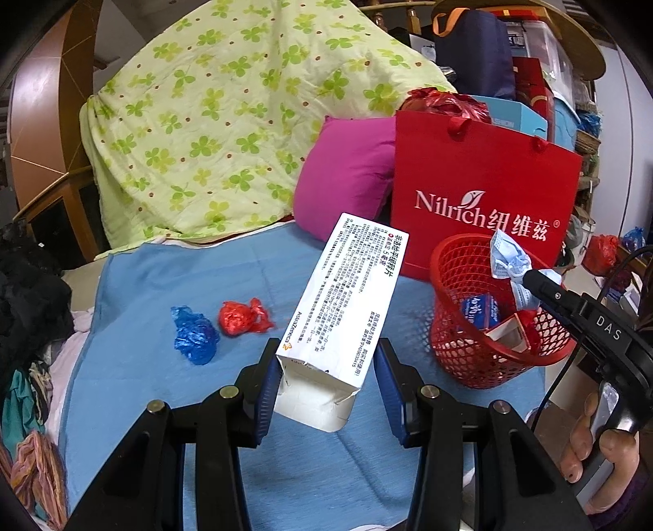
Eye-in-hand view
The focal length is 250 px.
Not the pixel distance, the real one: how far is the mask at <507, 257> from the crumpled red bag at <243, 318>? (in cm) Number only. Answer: 36.9
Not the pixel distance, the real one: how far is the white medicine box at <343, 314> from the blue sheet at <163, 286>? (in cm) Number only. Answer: 64.0
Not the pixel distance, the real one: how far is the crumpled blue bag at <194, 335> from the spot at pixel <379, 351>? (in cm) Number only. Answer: 32.8
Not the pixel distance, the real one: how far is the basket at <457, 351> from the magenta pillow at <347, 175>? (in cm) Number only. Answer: 43.2
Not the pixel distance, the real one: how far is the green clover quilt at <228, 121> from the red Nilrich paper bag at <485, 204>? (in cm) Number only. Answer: 97.8
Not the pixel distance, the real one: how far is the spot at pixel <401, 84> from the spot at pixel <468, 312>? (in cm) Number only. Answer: 60.2
